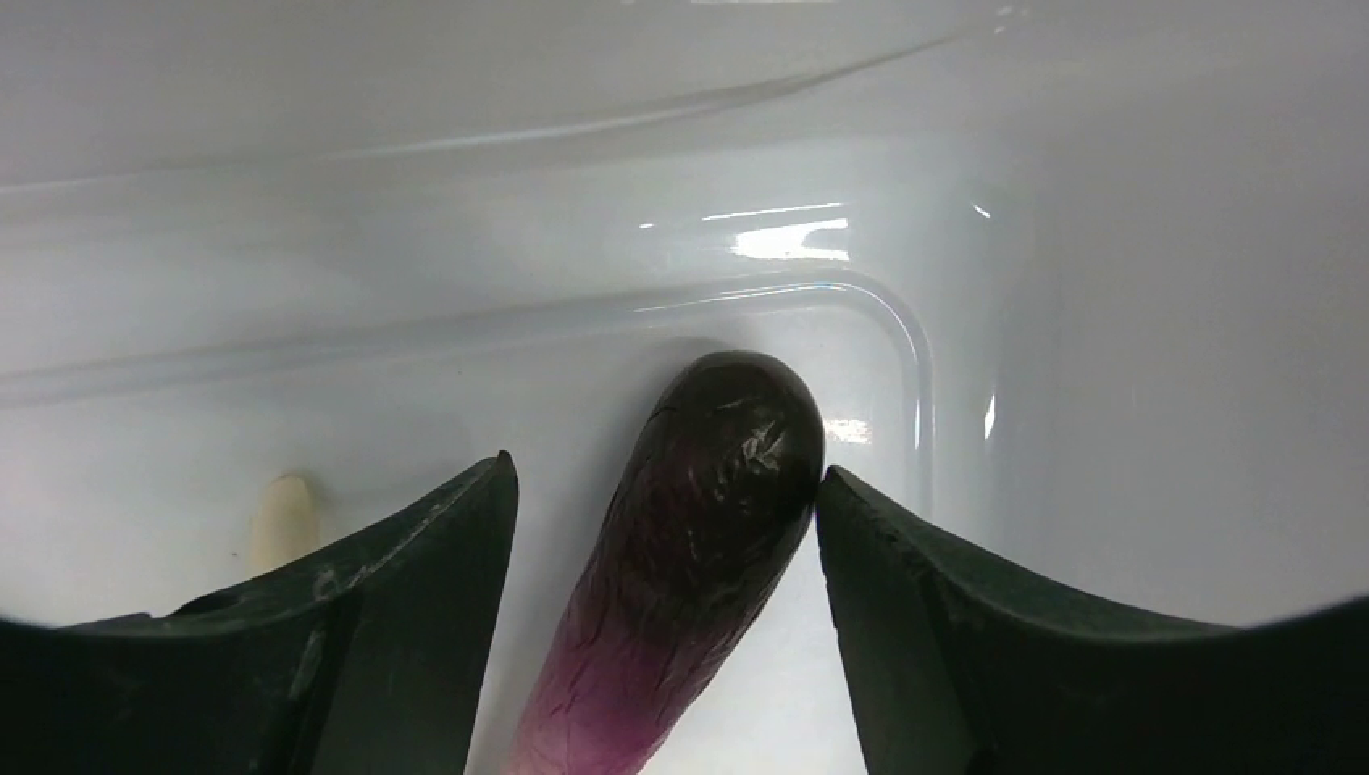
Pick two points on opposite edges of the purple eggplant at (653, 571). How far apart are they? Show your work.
Actual size ≈ 3.7 cm
Opposite edges: (594, 546), (756, 616)
Size in pixels = √((756 - 594)² + (616 - 546)²) = 176 px
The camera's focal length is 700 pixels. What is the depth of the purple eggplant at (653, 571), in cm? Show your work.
Distance = focal length × actual size / size in pixels = 700 × 3.7 / 176 = 14.7 cm
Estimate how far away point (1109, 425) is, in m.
0.198
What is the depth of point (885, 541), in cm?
10.2
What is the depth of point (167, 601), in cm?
17.3
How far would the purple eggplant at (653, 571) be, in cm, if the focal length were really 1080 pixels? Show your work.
Distance = focal length × actual size / size in pixels = 1080 × 3.7 / 176 = 22.7 cm
